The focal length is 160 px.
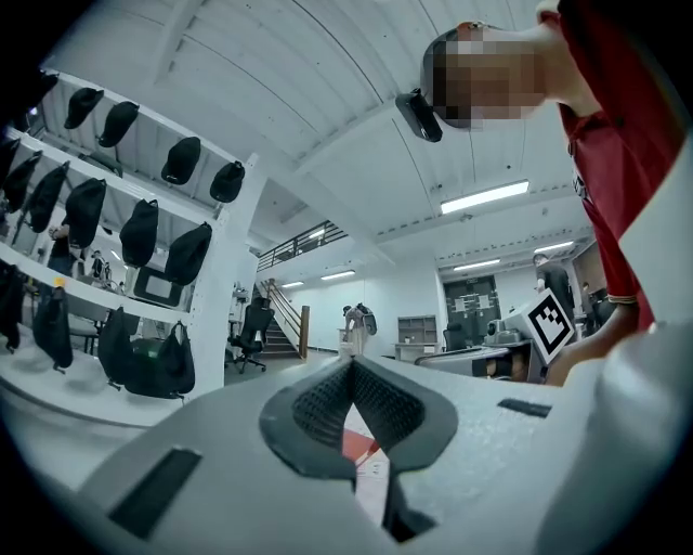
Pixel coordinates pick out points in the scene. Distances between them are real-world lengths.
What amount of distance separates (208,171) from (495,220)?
13.571ft

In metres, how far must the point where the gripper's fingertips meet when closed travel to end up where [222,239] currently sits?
1.274

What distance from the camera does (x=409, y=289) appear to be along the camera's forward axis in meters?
3.805

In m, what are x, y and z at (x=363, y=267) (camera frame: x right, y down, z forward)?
(0.460, -0.267, 4.634)

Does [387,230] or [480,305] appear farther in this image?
[480,305]

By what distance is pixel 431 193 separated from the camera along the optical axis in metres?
2.115

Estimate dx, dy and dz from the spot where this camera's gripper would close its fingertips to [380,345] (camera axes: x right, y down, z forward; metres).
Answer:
(0.800, 1.610, 3.633)

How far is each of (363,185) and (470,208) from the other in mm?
1774

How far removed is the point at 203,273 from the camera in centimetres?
55.3

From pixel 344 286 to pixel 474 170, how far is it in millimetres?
3969

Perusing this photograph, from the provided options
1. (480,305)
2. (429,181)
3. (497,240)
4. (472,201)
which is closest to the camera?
(472,201)

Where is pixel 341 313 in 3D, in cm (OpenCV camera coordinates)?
(-15.6, 105.2, 453.8)

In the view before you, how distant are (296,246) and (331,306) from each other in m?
2.223

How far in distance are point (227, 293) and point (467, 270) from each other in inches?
228.68

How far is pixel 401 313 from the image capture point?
3742 mm

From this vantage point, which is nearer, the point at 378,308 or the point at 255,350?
the point at 255,350

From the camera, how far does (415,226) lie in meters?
2.827

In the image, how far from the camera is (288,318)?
14.431 ft

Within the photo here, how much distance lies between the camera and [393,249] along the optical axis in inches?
151.74

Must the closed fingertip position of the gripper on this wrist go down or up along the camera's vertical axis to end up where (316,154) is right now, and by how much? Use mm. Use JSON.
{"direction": "up", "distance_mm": 1355}

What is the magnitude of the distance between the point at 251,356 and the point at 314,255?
9.041 feet

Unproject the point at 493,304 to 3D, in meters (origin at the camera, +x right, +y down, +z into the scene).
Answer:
(4.810, 0.908, 4.305)

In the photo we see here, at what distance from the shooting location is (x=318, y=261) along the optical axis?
4.509 meters

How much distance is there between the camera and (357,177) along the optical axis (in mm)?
1981

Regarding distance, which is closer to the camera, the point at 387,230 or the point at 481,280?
the point at 387,230

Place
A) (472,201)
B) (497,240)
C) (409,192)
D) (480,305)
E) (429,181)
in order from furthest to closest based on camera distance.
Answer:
(480,305)
(497,240)
(409,192)
(429,181)
(472,201)

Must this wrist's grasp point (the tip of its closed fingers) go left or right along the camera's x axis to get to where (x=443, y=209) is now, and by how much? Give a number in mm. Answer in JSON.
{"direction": "right", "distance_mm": 1224}
